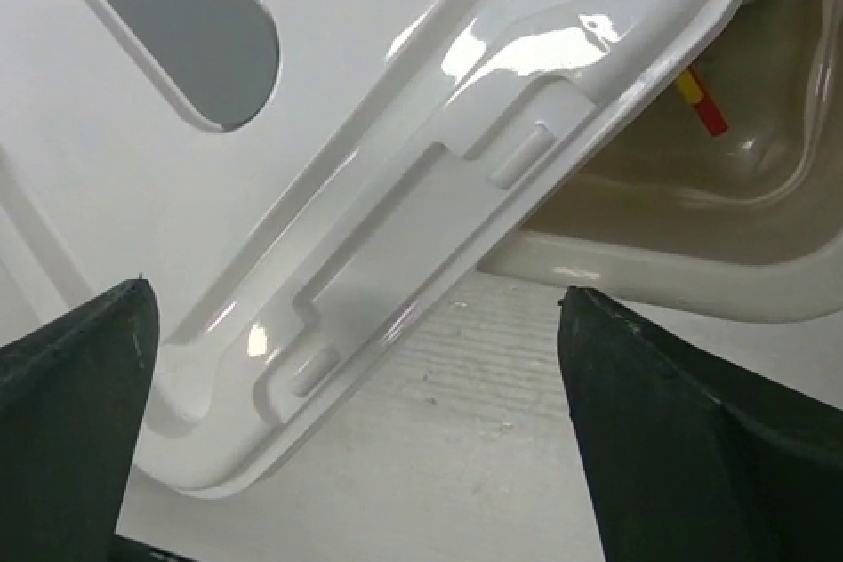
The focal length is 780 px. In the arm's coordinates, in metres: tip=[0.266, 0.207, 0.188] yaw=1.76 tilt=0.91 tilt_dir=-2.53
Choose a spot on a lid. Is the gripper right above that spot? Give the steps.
Lid: at (264, 16)
Spot straight below the gripper: (413, 278)
Gap right in the picture ≈ -0.040 m
Gap up in the picture ≈ 0.061 m
Picture right, in the arm's axes = (cos(yaw), sin(yaw)) = (cos(1.76), sin(1.76)) = (-0.188, 0.982)
Picture up, in the arm's axes = (-sin(yaw), cos(yaw)) = (-0.982, -0.188)
Move = gap right × picture right + gap up × picture up = -0.040 × (-0.188, 0.982) + 0.061 × (-0.982, -0.188) = (-0.052, -0.051) m
Goal = tip + move = (0.266, 0.207) + (-0.052, -0.051) = (0.214, 0.156) m
Distance to move = √((-0.052)² + (-0.051)²) = 0.073 m
Lined up (within 0.02 m)? 0.073 ≥ 0.02, so no
